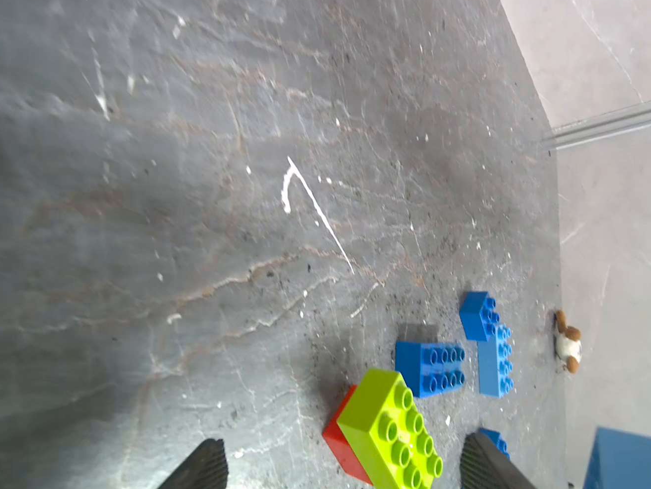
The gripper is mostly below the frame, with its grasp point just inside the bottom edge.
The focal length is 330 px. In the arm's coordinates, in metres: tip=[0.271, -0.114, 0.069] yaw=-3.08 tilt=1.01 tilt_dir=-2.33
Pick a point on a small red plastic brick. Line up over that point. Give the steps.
Small red plastic brick: pixel (339, 444)
Going straight down, the gripper lands at: (232, 420)
Error right in the image ≈ 0.055 m
Error up in the image ≈ -0.020 m
Image right, in the arm's axes = (cos(yaw), sin(yaw)) = (cos(-3.08), sin(-3.08)) = (-0.998, -0.062)
Image up, in the arm's axes = (-sin(yaw), cos(yaw)) = (0.062, -0.998)
Move = error right × image right + error up × image up = 0.055 × (-0.998, -0.062) + (-0.020) × (0.062, -0.998) = (-0.056, 0.017) m
Target = tip + move = (0.271, -0.114) + (-0.056, 0.017) = (0.215, -0.097) m
Length of the move = √((-0.056)² + 0.017²) = 0.059 m
Already lined up (within 0.02 m)? 0.059 ≥ 0.02, so no
